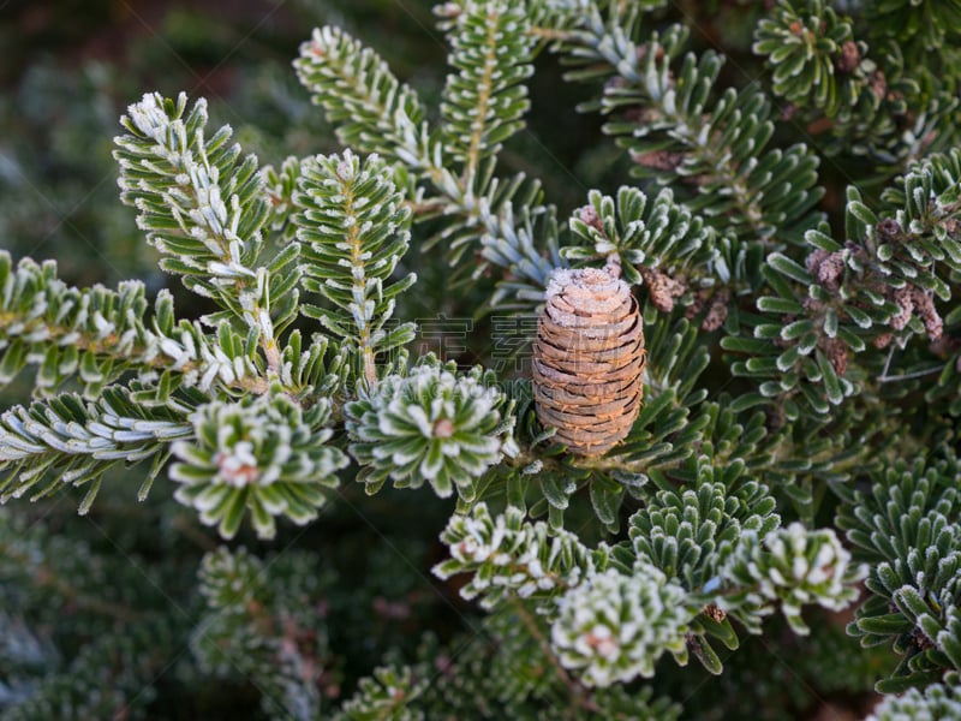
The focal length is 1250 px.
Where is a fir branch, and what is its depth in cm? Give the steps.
Pixel: (429, 160)
Endpoints: (309, 42), (549, 273)
Size in pixels = sqrt((549 - 309)^2 + (273 - 42)^2) = 333 px
Physical size: about 11.3 cm
Depth = focal length * physical size / size in pixels = 1250 * 11.3 / 333 = 42.4 cm
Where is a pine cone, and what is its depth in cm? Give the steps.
Pixel: (589, 359)
Endpoints: (589, 268), (589, 453)
Size in pixels = 453 - 268 = 185 px
Physical size: about 5.1 cm
Depth = focal length * physical size / size in pixels = 1250 * 5.1 / 185 = 34.5 cm
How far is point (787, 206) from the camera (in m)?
0.421
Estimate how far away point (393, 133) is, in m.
0.424
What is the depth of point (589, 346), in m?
0.340
